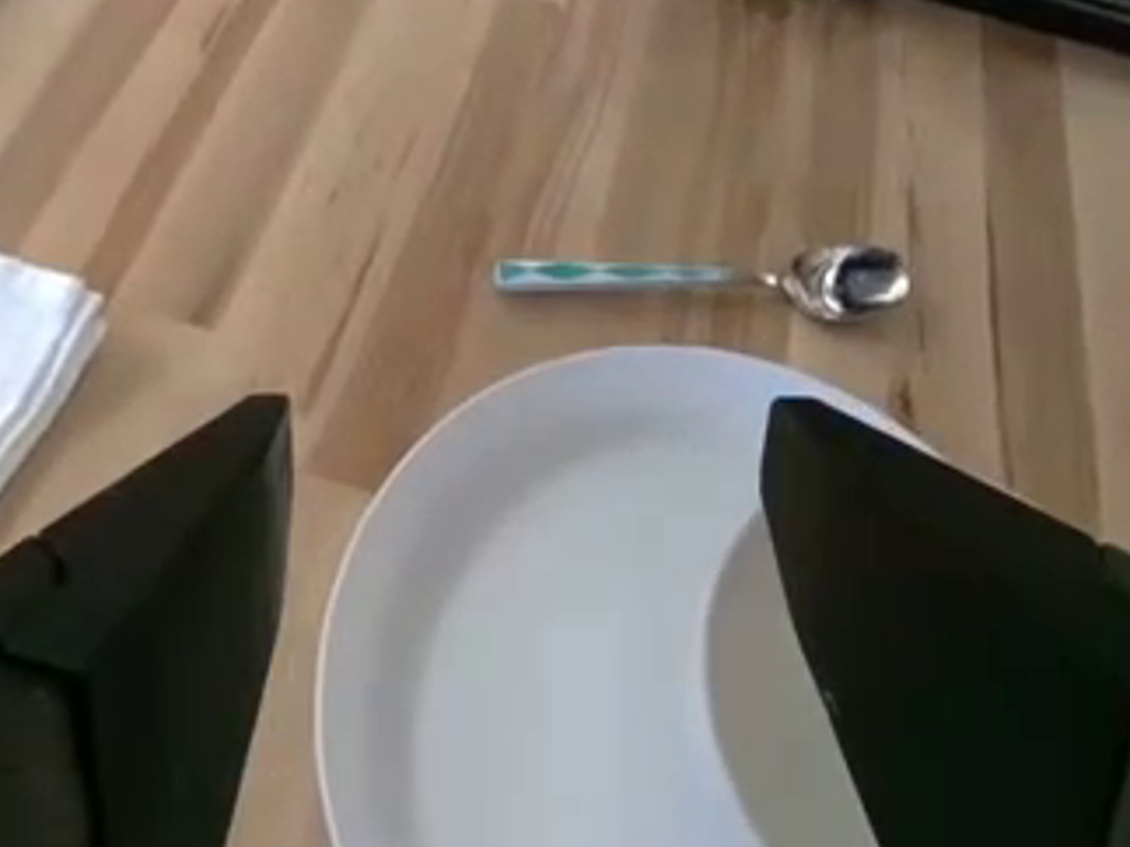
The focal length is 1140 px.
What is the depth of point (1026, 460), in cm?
46.4
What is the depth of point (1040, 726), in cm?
6.7
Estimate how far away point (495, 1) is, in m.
0.587
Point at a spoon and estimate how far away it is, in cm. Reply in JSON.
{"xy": [841, 281], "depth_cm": 48.7}
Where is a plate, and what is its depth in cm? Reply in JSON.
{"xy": [530, 754], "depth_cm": 36.8}
